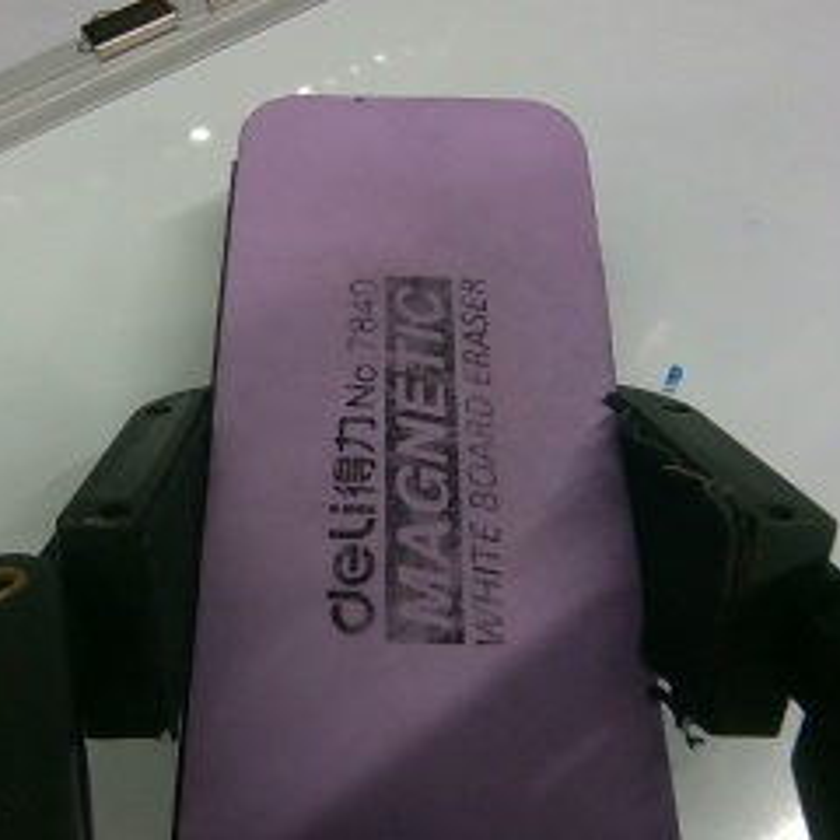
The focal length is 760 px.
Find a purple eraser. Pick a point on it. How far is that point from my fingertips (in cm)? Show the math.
Where the fingertips would meet: pixel (401, 471), depth ≈ 11.4 cm
Purple eraser: pixel (421, 680), depth ≈ 7.6 cm
Forward = object depth − fingertip depth = 7.6 − 11.4 = -3.8 cm
Right of the fingertips ≈ -0.1 cm
Down from the fingertips ≈ 1.9 cm
Total distance = √(forward² + right² + down²) = √((-3.8)² + (-0.1)² + 1.9²) = 4.2 cm
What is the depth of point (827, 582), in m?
0.066
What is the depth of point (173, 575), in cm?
7.2
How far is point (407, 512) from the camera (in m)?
0.082
